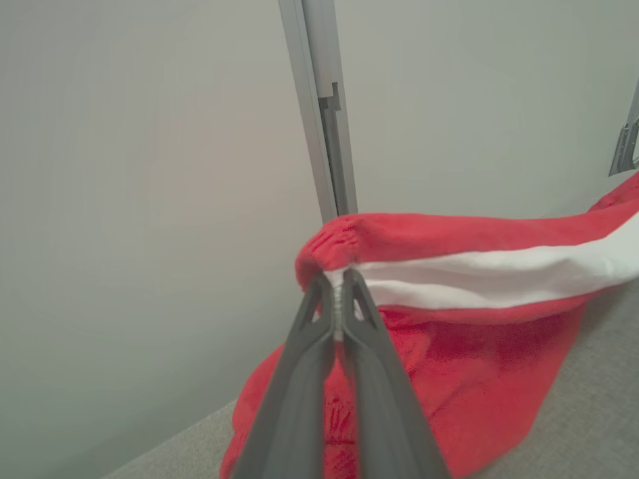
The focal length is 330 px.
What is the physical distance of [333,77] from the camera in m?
0.436

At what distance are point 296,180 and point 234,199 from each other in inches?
3.43

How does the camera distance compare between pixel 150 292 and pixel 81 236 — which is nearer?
pixel 81 236

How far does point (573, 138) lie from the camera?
803mm

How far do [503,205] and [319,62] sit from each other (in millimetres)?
576

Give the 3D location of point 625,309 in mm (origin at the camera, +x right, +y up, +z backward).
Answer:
(210, -48, -212)

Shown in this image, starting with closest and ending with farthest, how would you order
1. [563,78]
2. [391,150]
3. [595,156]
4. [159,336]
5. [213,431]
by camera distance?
1. [213,431]
2. [159,336]
3. [391,150]
4. [563,78]
5. [595,156]

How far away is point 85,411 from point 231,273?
0.238 metres

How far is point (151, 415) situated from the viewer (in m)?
0.471

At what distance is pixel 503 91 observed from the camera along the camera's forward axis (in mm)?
605

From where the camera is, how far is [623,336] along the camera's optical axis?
19.4 cm

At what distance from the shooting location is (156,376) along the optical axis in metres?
0.456

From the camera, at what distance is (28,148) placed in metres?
0.299

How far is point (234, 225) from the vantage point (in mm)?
433

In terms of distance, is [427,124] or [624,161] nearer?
[427,124]

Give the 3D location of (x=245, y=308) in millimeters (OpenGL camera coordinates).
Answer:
(-106, -99, -491)

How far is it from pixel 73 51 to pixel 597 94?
106.3 centimetres

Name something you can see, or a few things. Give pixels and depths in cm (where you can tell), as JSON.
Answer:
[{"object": "red garment", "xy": [485, 267]}, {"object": "wall", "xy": [79, 167], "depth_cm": 32.4}]
